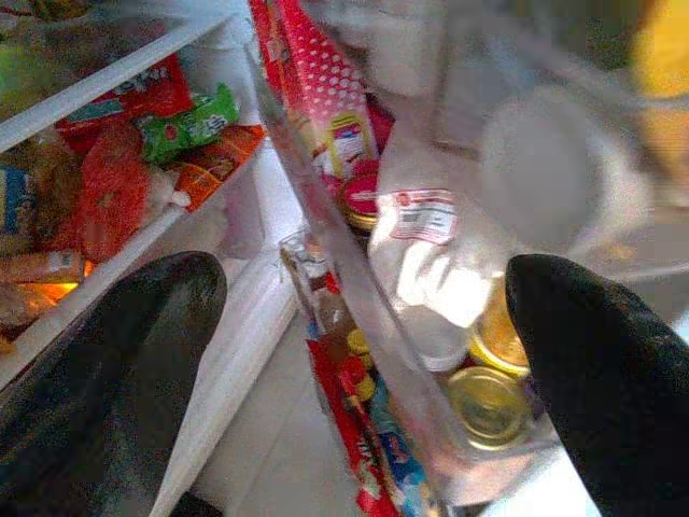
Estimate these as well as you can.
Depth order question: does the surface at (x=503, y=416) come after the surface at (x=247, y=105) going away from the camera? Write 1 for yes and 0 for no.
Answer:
0
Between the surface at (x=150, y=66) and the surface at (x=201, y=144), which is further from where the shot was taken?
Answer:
I'd go with the surface at (x=201, y=144).
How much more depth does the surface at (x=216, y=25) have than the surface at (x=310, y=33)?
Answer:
The gap is 28.3 cm.
